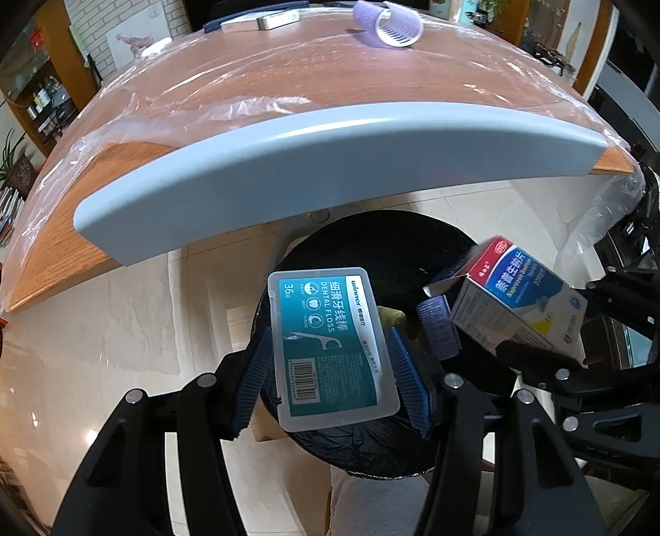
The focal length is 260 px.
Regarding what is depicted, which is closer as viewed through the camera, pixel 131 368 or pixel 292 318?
pixel 292 318

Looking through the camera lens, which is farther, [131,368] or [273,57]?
[131,368]

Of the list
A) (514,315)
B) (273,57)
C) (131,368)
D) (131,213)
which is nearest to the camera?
(131,213)

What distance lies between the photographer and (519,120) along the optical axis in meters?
0.072

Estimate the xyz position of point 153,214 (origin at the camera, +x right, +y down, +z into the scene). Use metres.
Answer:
(-0.061, -0.019, 0.073)

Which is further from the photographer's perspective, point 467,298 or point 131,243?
point 467,298

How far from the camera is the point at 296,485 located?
2.107 ft

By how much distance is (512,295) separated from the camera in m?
0.110

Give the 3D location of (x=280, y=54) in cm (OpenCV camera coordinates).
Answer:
(-3.6, -15.4, 13.6)

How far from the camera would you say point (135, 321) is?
2.597 ft

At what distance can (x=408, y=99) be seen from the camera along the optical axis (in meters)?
0.102

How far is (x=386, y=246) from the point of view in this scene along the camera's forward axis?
221 millimetres

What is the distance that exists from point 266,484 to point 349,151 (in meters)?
0.997

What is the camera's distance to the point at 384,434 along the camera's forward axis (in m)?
0.207

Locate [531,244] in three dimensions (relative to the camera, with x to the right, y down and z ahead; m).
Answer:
(0.947, -0.111, 0.938)

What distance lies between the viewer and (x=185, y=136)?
3.49 inches

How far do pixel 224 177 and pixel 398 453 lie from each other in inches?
9.35

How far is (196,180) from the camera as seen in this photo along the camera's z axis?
68 millimetres

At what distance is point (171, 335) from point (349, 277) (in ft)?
2.945

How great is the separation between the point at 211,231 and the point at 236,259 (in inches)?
36.04

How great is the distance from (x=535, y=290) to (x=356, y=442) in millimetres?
198

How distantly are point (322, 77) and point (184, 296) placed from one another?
99.5cm

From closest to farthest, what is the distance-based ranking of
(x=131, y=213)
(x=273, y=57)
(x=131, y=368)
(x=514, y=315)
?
(x=131, y=213) < (x=514, y=315) < (x=273, y=57) < (x=131, y=368)
